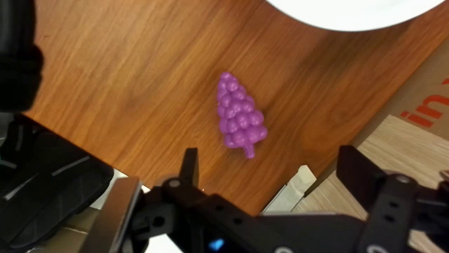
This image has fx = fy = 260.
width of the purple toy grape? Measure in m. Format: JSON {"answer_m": 0.04}
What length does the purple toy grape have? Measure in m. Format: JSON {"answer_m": 0.09}
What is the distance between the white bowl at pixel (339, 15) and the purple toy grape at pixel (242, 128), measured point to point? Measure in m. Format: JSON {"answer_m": 0.12}
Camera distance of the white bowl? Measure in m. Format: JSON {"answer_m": 0.17}
